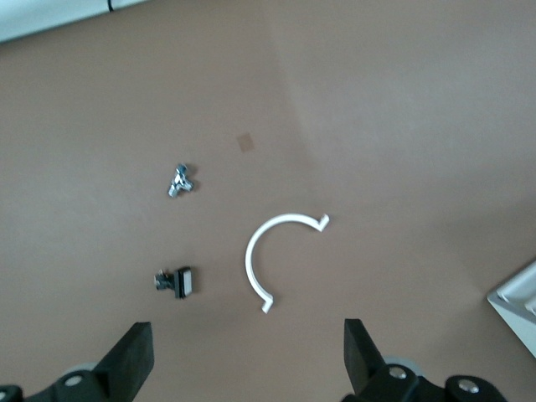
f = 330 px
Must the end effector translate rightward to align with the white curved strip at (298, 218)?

yes

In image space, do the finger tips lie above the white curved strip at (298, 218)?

no

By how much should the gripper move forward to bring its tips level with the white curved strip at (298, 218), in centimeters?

39.9 centimeters

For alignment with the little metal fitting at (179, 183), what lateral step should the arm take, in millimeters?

147 millimeters to the left

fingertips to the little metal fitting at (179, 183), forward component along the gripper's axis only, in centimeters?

40.2 centimeters

